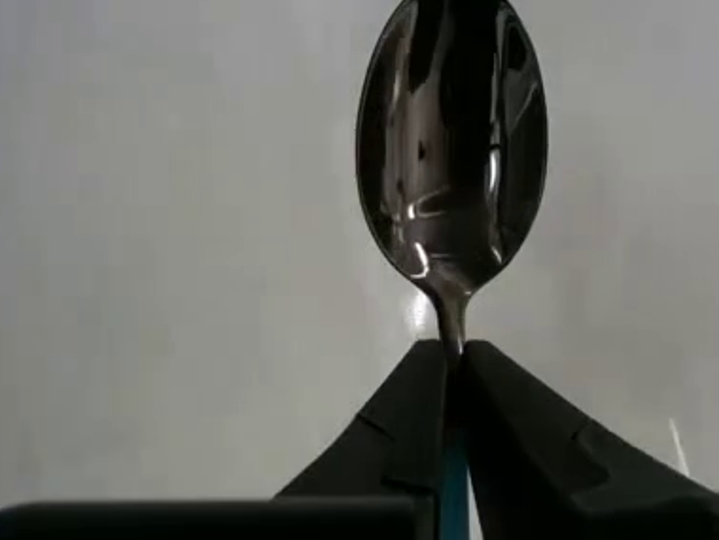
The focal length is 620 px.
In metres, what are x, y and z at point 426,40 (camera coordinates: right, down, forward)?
(0.011, -0.038, 0.102)

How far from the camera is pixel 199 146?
275 mm

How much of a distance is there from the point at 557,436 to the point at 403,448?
1.8 cm

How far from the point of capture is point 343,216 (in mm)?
253

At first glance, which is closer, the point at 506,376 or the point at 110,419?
the point at 506,376

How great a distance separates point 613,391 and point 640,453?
168 millimetres

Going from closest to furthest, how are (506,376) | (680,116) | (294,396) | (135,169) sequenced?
(506,376), (680,116), (294,396), (135,169)

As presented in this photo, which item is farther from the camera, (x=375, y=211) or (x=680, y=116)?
(x=680, y=116)

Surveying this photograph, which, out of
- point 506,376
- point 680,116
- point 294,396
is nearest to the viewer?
point 506,376

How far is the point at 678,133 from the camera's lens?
8.55 inches

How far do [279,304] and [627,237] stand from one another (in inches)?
5.50

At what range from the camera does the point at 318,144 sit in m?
0.258

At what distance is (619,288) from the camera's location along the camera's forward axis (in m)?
0.220

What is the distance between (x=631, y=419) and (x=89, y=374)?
8.99 inches

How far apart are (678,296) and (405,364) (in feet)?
0.529

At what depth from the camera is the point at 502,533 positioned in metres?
0.078

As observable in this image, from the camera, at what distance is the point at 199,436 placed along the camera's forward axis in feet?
0.873

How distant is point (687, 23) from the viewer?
0.218 meters

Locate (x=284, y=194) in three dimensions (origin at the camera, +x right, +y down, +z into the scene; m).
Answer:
(-0.031, -0.032, 0.261)

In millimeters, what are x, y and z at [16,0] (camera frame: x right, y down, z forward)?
(-164, -129, 309)

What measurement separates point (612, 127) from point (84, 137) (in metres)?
0.231

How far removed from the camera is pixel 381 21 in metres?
0.253

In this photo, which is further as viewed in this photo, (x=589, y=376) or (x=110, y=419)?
(x=110, y=419)
